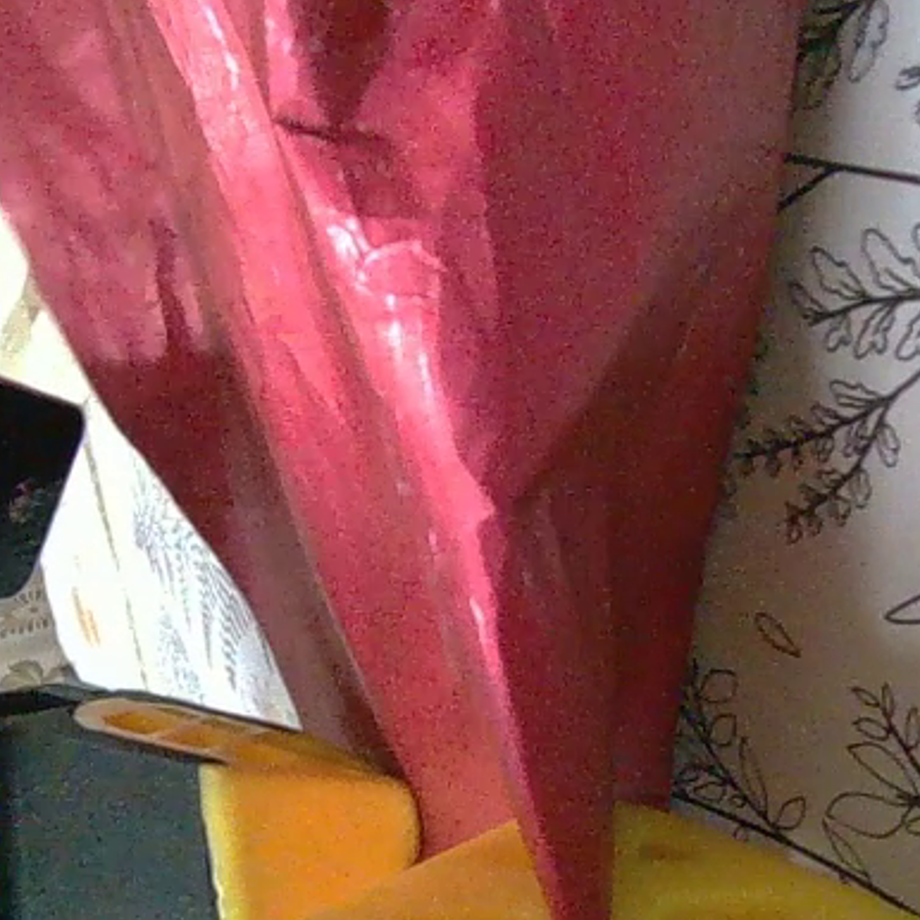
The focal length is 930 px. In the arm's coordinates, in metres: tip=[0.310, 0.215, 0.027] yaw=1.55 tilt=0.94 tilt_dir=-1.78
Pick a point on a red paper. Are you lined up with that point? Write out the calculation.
Red paper: pixel (392, 210)
Going straight down, the gripper lands at: (709, 791)
Error right in the picture ≈ 0.008 m (measured in the arm's xy plane; from this camera angle, the point appears left of the landing spot)
Error up in the picture ≈ 0.061 m
Picture right, in the arm's axes = (cos(yaw), sin(yaw)) = (cos(1.55), sin(1.55)) = (0.021, 1.000)
Picture up, in the arm's axes = (-sin(yaw), cos(yaw)) = (-1.000, 0.021)
Move = error right × picture right + error up × picture up = 0.008 × (0.021, 1.000) + 0.061 × (-1.000, 0.021) = (-0.061, 0.009) m
Target = tip + move = (0.310, 0.215) + (-0.061, 0.009) = (0.249, 0.224) m
Length of the move = √((-0.061)² + 0.009²) = 0.062 m
Lined up (within 0.02 m)? 0.062 ≥ 0.02, so no
